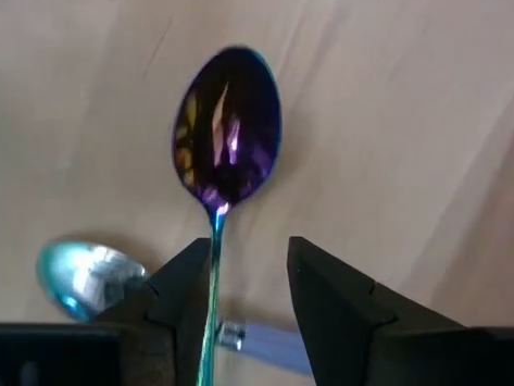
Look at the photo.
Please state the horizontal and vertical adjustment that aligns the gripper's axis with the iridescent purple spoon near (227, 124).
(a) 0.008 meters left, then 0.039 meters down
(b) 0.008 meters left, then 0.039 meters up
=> b
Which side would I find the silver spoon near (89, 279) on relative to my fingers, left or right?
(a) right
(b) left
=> b
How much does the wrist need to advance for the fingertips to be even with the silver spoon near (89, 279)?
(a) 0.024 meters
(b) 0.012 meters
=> b
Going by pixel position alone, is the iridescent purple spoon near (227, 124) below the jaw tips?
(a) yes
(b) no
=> b
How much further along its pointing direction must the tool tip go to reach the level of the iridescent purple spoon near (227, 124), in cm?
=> 0.9 centimeters
